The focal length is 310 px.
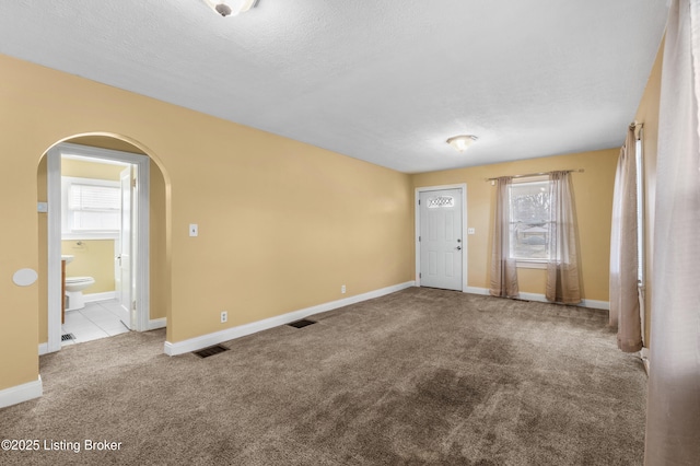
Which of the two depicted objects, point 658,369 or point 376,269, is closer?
point 658,369

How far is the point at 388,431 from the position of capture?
198cm

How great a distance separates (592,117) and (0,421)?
586 centimetres

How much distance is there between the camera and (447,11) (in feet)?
6.08

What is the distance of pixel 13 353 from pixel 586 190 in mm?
7079

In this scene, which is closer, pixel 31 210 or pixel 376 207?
pixel 31 210

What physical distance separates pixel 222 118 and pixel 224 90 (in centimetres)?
80

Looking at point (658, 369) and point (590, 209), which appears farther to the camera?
point (590, 209)

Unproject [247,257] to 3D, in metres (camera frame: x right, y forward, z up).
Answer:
(-1.26, 3.88, -0.30)

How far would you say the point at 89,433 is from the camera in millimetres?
1963

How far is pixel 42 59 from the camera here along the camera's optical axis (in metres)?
2.38

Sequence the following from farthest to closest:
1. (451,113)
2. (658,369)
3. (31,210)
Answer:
1. (451,113)
2. (31,210)
3. (658,369)

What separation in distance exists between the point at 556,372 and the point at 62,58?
4759 mm

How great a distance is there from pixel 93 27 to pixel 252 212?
224 centimetres

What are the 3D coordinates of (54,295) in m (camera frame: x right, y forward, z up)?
(-3.01, 3.20, -0.64)

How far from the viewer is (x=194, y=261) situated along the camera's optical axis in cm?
338

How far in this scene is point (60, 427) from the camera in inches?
79.6

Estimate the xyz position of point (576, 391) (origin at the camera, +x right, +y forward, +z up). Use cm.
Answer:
(178, 247, -124)

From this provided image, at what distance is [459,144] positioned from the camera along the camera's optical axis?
431cm

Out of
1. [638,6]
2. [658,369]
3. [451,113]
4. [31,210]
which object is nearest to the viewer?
[658,369]

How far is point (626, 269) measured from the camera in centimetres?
303

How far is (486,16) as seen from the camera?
1.91 metres

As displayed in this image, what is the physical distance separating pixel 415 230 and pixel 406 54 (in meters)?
5.01
